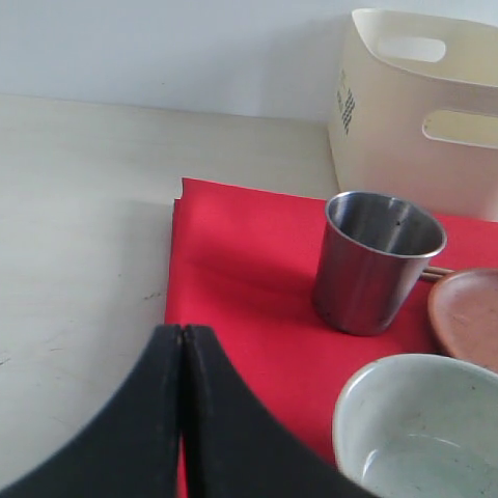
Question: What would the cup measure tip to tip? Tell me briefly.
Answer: 99 mm or so.

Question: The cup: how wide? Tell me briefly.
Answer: 66 mm or so.

